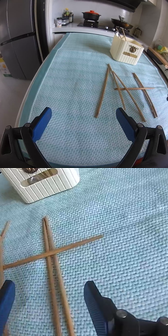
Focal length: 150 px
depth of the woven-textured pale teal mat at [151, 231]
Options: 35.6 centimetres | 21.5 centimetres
21.5 centimetres
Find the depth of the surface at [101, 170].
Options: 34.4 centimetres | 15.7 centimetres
34.4 centimetres
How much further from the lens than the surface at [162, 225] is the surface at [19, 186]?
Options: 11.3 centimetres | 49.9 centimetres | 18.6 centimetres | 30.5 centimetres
11.3 centimetres
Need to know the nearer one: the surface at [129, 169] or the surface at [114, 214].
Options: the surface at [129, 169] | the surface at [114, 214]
the surface at [114, 214]
